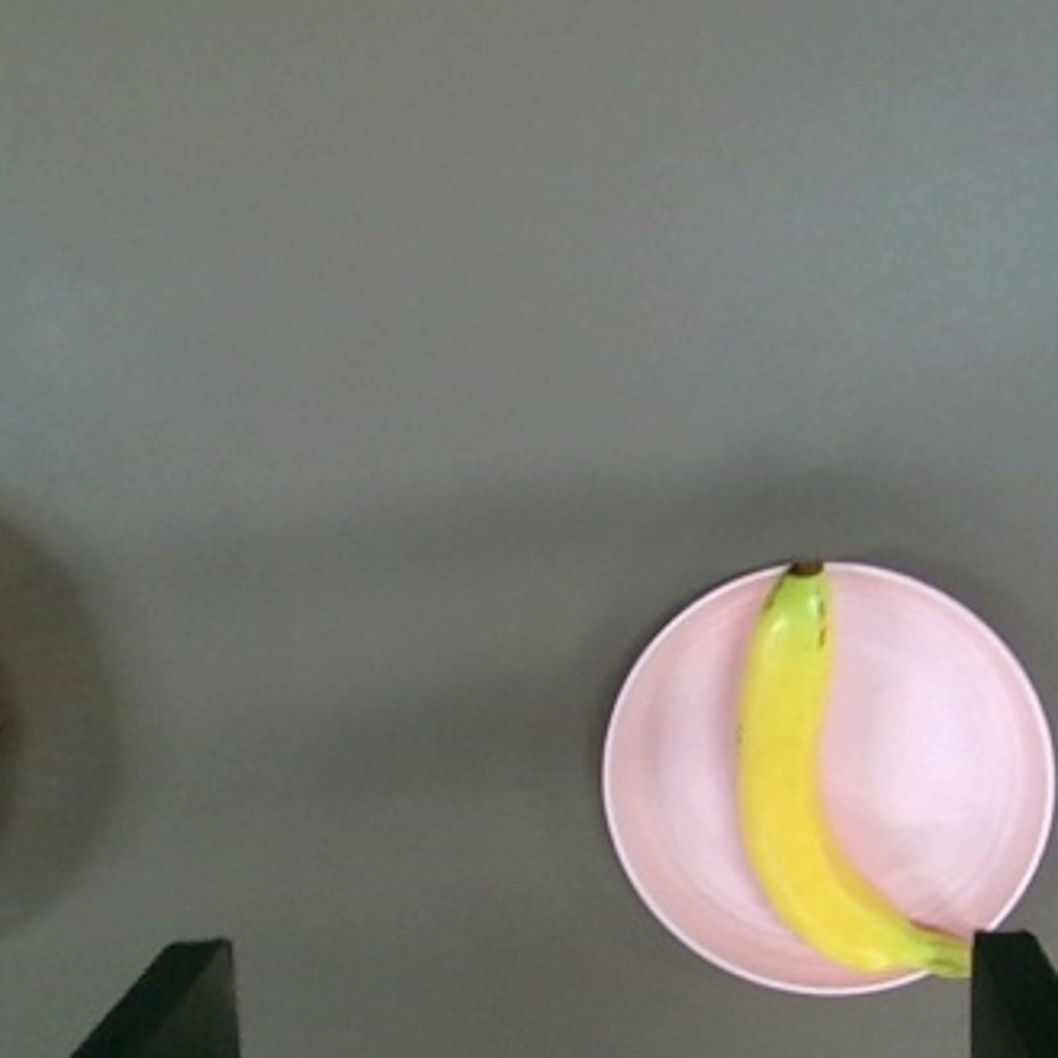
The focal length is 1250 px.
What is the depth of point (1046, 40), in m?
0.524
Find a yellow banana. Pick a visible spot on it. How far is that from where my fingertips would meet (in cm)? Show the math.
Where the fingertips would meet: at (604, 956), depth ≈ 16.4 cm
Yellow banana: at (811, 882), depth ≈ 54.7 cm
Ahead = object depth - fingertip depth = 54.7 - 16.4 = 38.3 cm
Right of the fingertips ≈ 6.6 cm
Down from the fingertips ≈ 10.7 cm
Total distance = √(ahead² + right² + down²) = √(38.3² + 6.6² + 10.7²) = 40.3 cm
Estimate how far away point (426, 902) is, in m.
0.599
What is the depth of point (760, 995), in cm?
58.9
